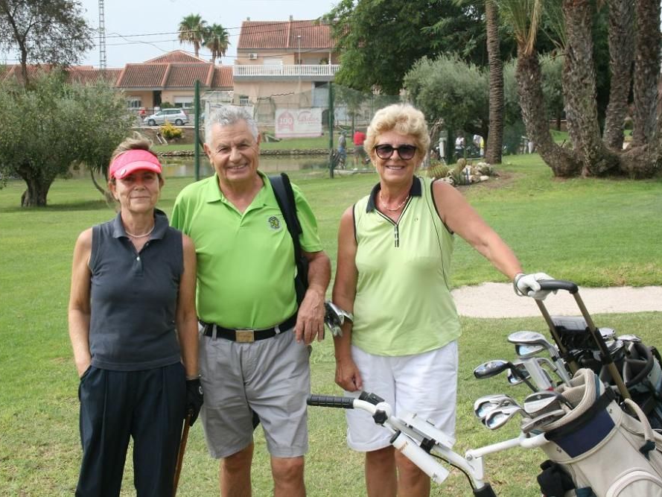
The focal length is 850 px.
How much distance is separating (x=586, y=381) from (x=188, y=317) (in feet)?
5.29

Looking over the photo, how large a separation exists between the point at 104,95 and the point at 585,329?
24371mm

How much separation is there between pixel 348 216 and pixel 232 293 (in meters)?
0.61

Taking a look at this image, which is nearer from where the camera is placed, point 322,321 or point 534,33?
point 322,321

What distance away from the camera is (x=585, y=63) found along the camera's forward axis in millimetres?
16443

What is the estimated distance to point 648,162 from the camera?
17364 mm

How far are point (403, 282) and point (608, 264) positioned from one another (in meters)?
7.38

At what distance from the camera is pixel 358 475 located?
461 cm

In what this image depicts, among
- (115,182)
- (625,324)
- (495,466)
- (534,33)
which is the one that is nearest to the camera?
(115,182)

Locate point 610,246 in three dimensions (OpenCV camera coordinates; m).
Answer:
(3.70, -0.03, 11.37)

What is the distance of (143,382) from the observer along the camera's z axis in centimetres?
333

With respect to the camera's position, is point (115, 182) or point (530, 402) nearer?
point (530, 402)

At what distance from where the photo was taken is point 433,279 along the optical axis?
3.55 metres

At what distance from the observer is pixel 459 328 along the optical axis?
368 centimetres

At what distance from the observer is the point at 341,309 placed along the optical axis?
3.62m

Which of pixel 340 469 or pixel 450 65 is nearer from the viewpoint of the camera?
pixel 340 469

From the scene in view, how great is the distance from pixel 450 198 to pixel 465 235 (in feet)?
0.55

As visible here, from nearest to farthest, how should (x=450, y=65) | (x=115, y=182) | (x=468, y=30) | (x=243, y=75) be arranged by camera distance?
(x=115, y=182) → (x=450, y=65) → (x=468, y=30) → (x=243, y=75)

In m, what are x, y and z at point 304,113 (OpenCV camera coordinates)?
(-0.76, -3.95, 24.97)

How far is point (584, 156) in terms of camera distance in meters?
17.6

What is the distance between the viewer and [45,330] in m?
8.13

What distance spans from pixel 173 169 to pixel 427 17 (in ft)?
45.7

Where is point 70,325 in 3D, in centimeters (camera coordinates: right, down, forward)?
(-107, 32, 349)
